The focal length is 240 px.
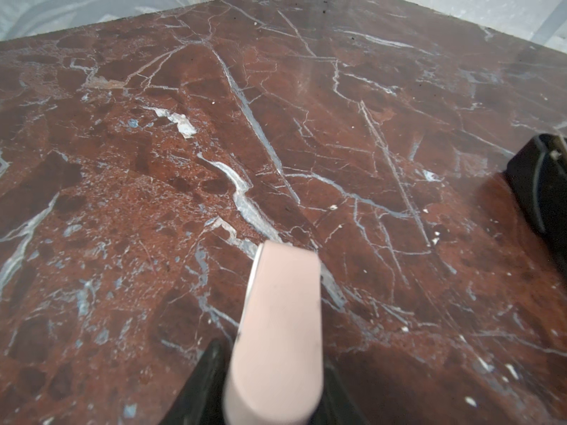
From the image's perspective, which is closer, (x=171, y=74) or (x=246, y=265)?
(x=246, y=265)

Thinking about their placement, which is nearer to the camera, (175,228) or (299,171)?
(175,228)

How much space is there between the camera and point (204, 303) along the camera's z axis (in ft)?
0.354

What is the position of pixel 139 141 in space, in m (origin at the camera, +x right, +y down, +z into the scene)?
(-0.104, -0.048, 0.162)

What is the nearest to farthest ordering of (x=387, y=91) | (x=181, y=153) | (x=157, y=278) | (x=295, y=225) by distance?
(x=157, y=278)
(x=295, y=225)
(x=181, y=153)
(x=387, y=91)

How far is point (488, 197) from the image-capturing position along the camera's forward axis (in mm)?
175

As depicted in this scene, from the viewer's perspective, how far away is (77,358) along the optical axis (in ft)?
0.290

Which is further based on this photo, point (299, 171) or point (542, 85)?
point (542, 85)

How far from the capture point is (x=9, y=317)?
0.302 ft

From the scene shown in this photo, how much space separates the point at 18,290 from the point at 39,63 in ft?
0.733

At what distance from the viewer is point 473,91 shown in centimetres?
26.2

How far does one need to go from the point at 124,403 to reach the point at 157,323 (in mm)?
27

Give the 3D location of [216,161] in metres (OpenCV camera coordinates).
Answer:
(-0.047, -0.033, 0.161)

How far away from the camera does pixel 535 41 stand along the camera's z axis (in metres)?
0.365

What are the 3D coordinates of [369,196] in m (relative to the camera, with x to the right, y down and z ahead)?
(0.054, -0.009, 0.160)

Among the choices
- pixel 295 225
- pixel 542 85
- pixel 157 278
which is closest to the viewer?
pixel 157 278

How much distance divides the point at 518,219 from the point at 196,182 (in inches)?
8.05

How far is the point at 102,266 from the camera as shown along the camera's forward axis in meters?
0.110

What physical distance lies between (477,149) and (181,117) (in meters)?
0.235

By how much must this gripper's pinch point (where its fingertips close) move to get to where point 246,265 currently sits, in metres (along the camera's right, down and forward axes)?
(-0.009, -0.026, 0.028)

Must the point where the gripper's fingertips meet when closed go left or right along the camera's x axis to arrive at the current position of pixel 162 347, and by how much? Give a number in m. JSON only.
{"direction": "left", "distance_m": 0.041}

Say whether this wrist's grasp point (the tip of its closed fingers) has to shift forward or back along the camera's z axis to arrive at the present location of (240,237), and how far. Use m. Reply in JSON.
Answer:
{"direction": "forward", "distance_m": 0.037}

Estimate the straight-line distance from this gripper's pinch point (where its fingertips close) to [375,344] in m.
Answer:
0.053

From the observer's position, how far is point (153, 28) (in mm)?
272

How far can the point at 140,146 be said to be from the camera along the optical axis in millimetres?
160

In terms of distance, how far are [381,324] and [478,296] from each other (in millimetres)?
56

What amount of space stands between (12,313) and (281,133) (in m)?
0.179
